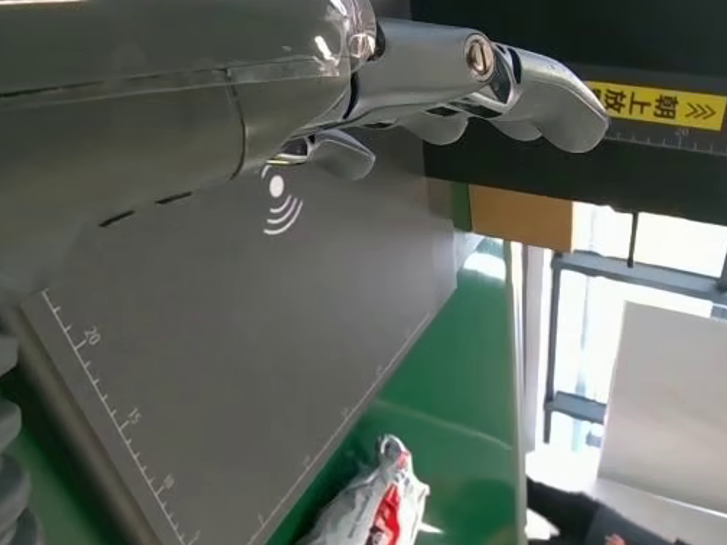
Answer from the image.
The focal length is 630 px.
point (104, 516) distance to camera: 253 millimetres.
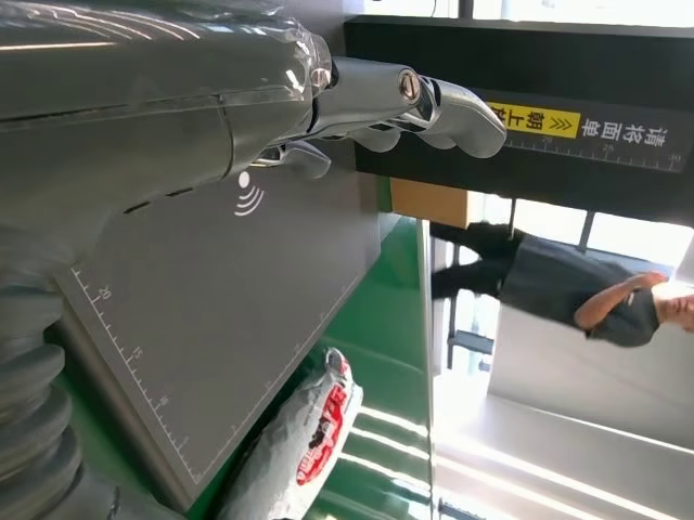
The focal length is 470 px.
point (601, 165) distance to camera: 308 millimetres.
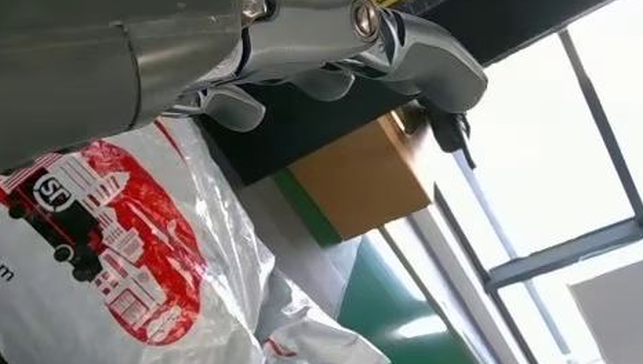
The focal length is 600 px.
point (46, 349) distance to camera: 197 millimetres.
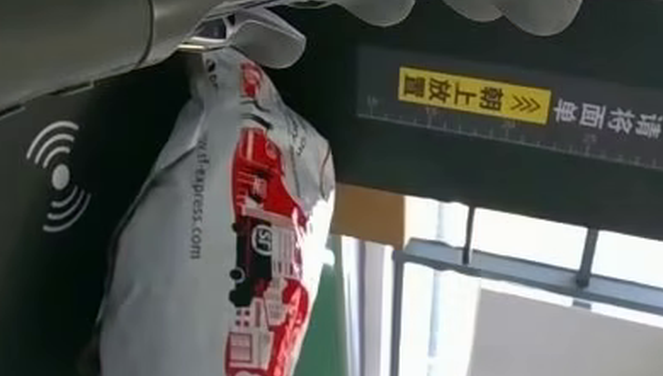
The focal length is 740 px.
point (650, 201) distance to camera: 351 millimetres.
